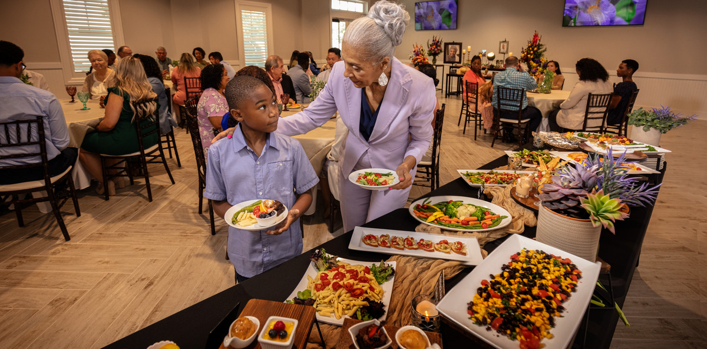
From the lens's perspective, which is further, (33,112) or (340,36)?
(340,36)

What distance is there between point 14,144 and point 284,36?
923 centimetres

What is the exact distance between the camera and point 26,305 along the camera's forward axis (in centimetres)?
231

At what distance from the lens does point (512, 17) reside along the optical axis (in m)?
11.0

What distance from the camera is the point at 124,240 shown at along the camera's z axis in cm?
309

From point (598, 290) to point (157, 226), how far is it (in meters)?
3.27

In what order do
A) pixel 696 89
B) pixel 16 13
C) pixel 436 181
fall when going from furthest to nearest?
pixel 696 89 > pixel 16 13 > pixel 436 181

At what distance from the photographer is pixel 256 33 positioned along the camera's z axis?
1058 centimetres

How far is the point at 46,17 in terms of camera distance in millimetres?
6602

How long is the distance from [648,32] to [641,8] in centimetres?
55

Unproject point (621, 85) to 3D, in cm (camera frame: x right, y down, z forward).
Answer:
(370, -122, 529)

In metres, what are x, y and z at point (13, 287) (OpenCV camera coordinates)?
(-2.20, 0.73, 2.48)

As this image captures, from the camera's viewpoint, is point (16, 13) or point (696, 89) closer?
point (16, 13)

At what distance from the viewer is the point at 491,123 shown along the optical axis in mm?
6355

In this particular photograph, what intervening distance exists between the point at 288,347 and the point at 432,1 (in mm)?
14021

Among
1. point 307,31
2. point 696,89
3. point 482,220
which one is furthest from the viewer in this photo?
point 307,31

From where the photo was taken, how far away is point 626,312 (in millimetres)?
2234

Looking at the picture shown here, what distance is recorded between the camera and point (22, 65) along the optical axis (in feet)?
11.8

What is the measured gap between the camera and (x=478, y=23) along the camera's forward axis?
1204 centimetres

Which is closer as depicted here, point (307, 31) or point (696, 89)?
point (696, 89)

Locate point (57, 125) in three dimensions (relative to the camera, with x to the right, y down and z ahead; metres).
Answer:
(-2.31, -0.38, 2.99)

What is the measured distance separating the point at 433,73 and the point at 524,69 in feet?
6.12

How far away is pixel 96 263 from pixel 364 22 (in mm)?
2614
